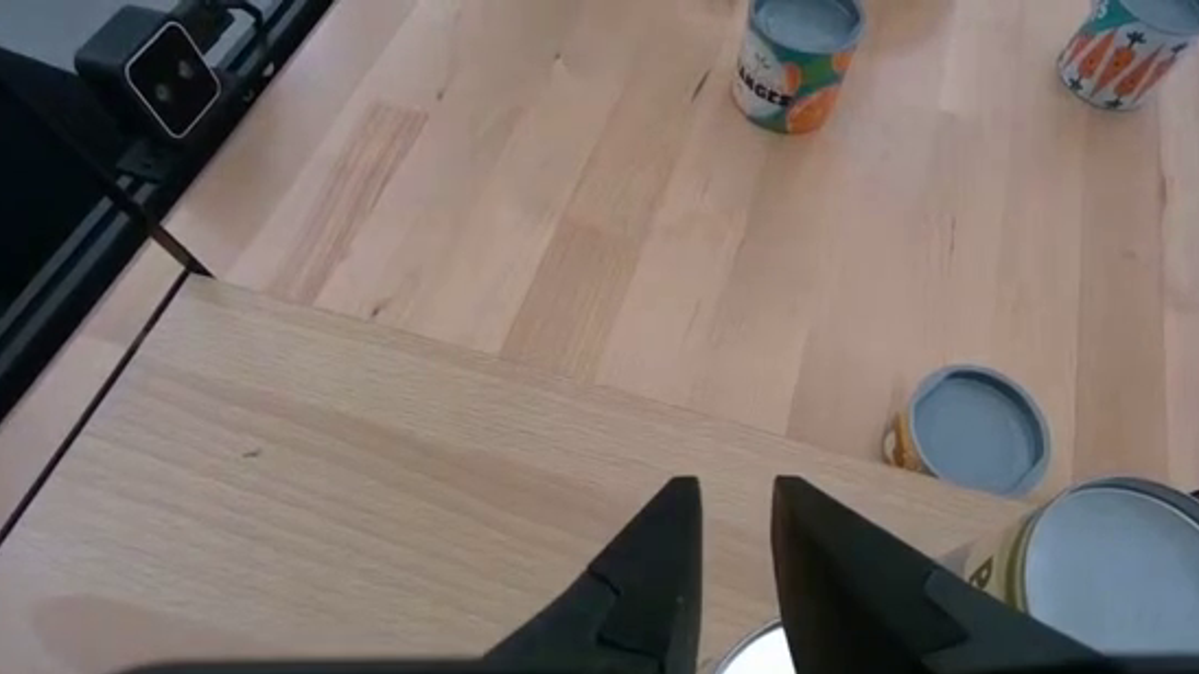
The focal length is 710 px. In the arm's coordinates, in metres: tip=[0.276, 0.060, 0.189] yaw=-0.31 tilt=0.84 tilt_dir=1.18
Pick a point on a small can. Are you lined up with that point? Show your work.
Small can: pixel (804, 31)
Spot straight below the gripper: (655, 664)
Error right in the image ≈ 0.070 m
Error up in the image ≈ 0.307 m
Image right, in the arm's axes = (cos(yaw), sin(yaw)) = (cos(-0.31), sin(-0.31)) = (0.952, -0.305)
Image up, in the arm's axes = (-sin(yaw), cos(yaw)) = (0.305, 0.952)
Move = error right · image right + error up · image up = 0.070 · (0.952, -0.305) + 0.307 · (0.305, 0.952) = (0.160, 0.271) m
Target = tip + move = (0.276, 0.060) + (0.160, 0.271) = (0.436, 0.331) m
Length of the move = √(0.160² + 0.271²) = 0.315 m
Lined up (within 0.02 m)? 0.315 ≥ 0.02, so no
